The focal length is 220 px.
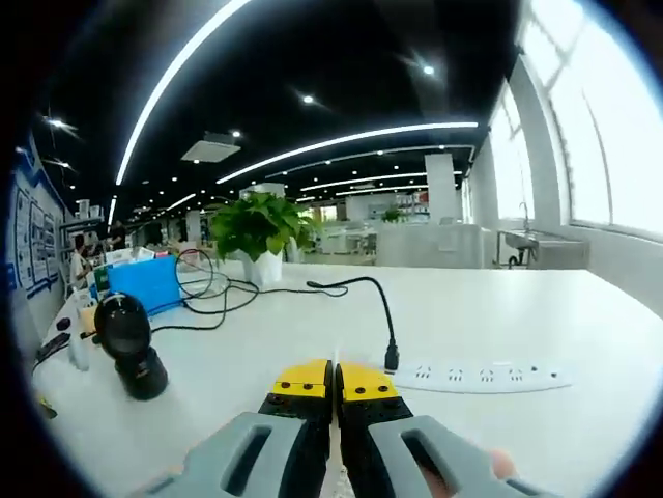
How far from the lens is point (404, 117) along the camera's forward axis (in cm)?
304.5

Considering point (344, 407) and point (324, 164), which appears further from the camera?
point (324, 164)

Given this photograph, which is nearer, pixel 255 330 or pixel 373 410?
pixel 373 410

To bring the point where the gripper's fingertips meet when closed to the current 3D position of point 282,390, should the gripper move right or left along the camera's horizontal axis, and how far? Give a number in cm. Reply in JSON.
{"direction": "left", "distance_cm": 3.7}

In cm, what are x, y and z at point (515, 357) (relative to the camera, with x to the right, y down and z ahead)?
(24.0, 14.1, 21.3)

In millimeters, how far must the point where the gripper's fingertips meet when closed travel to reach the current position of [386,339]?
225

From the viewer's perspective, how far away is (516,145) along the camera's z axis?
1896 millimetres

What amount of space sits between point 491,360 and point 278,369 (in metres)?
0.294

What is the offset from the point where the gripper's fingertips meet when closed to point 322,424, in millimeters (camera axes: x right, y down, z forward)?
(-19, 3, -68)

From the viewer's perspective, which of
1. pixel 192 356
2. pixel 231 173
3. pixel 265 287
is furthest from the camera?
pixel 231 173

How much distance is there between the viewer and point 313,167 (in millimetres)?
4993

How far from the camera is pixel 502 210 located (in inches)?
110.91

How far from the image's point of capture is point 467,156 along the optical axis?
4397mm

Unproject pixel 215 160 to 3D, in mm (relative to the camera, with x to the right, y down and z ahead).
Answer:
(-2605, -1960, 3608)

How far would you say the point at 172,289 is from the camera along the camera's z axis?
1.544ft

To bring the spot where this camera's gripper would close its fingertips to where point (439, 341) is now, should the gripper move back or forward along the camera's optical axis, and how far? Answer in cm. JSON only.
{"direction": "forward", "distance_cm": 17.3}

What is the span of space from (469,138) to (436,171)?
1143 millimetres

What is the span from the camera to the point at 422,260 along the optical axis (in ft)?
2.781

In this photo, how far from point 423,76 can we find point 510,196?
205.2 centimetres

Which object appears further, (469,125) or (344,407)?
(469,125)

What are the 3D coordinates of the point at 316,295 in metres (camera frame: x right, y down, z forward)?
(-0.073, 0.101, 0.571)

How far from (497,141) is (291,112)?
10.998ft

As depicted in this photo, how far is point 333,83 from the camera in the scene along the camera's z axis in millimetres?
2208

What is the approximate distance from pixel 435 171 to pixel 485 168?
1185mm

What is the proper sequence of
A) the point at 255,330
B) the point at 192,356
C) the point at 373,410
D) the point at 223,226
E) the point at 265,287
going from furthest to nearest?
the point at 265,287, the point at 223,226, the point at 255,330, the point at 192,356, the point at 373,410

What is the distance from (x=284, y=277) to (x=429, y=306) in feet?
1.728

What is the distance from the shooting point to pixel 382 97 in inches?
98.92
